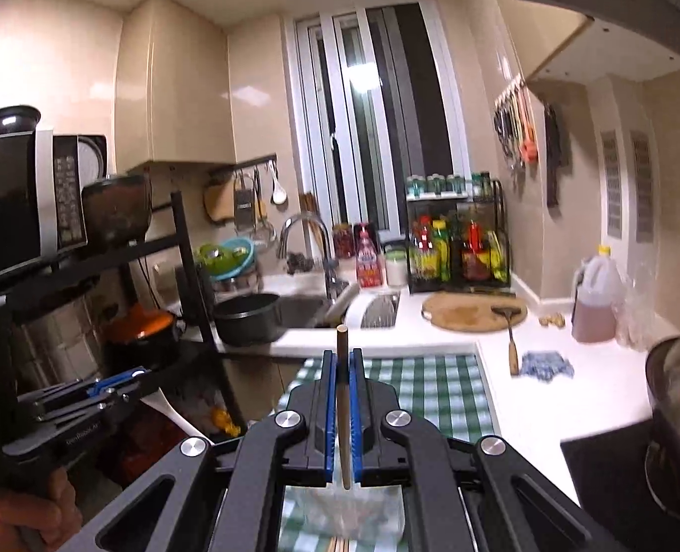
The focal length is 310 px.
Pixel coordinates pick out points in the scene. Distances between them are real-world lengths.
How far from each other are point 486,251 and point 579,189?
0.47m

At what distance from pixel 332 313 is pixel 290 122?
35.48 inches

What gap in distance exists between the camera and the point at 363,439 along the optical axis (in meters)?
0.07

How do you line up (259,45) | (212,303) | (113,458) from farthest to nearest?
(259,45)
(212,303)
(113,458)

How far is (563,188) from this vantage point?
0.66 meters

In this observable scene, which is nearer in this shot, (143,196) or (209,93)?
(143,196)

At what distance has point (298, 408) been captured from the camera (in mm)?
86

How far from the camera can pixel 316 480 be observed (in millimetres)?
64

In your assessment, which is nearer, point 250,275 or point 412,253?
point 412,253

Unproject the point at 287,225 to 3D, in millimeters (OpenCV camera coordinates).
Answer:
(-196, -189, 1121)

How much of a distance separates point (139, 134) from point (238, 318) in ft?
2.50

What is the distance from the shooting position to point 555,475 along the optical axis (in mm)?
292

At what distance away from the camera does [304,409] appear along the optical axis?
8.6cm

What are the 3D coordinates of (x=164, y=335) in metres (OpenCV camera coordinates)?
(-0.519, 0.173, 0.784)

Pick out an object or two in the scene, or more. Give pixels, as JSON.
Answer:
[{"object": "spoon", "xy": [174, 415]}]

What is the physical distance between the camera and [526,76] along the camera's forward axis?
0.57 metres

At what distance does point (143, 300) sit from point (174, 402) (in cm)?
40.6

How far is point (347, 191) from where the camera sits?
141.2cm
